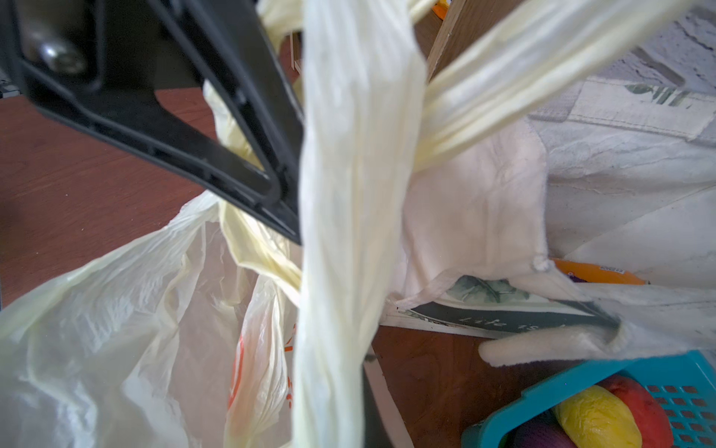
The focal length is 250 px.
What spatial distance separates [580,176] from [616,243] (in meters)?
0.16

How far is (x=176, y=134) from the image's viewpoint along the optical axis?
0.07 meters

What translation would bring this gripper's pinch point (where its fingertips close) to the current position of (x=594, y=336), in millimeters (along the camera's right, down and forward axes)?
(117, 1, 22)

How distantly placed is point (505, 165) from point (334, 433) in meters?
0.15

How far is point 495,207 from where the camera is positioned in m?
0.14

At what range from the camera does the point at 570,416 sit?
0.774ft

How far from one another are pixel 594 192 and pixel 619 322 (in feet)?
0.73

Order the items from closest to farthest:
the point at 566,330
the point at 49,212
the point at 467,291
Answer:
1. the point at 566,330
2. the point at 467,291
3. the point at 49,212

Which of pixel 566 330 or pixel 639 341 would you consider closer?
pixel 639 341

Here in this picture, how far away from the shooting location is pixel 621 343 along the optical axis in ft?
0.35

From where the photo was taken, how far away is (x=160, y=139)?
0.218ft

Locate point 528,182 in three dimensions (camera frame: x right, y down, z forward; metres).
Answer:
(0.094, -0.017, 0.128)

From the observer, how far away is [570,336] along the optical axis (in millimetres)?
127

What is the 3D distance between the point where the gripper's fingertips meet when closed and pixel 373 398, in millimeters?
28

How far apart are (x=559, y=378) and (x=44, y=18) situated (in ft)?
1.12

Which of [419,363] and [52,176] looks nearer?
[419,363]

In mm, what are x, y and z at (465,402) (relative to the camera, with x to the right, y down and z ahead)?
(144, 202, 295)

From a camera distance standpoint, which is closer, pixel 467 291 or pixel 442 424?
pixel 467 291

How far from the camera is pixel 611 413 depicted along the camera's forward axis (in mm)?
224

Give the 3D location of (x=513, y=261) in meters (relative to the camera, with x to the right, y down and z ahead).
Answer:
(0.080, 0.019, 0.117)

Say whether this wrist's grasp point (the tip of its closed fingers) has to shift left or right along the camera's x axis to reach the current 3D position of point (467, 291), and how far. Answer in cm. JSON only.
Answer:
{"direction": "right", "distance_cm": 8.9}

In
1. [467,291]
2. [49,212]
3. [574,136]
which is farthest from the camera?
[49,212]

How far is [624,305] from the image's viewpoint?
0.14 m

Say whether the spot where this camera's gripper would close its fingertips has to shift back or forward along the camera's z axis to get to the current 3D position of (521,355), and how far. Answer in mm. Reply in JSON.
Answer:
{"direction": "forward", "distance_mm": 58}

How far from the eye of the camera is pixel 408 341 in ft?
1.04
